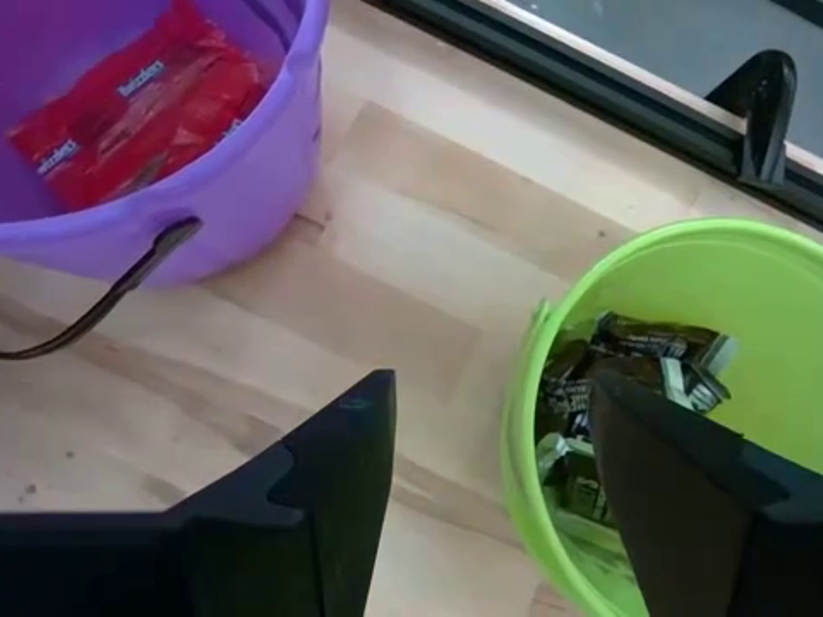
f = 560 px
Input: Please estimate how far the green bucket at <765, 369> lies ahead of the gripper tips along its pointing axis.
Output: Around 13.1 cm to go.
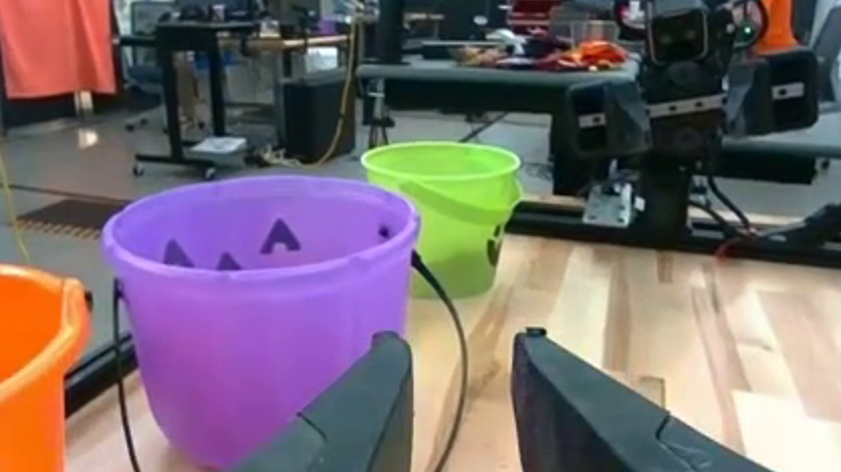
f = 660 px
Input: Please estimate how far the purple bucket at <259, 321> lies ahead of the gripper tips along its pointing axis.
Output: Around 16.8 cm to go.
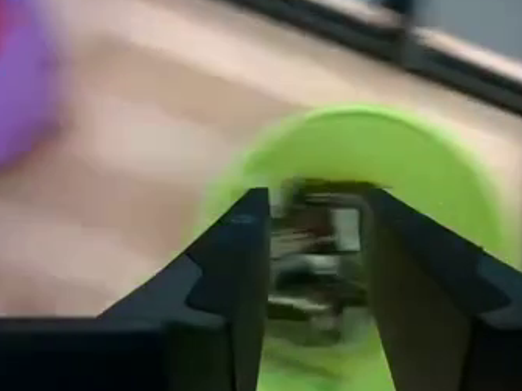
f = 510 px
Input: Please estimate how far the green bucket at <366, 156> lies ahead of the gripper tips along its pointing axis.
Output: Around 16.8 cm to go.
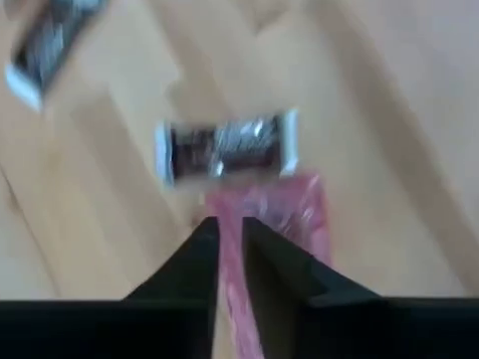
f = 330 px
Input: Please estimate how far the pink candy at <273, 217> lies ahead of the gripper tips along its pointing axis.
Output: Around 5.7 cm to go.
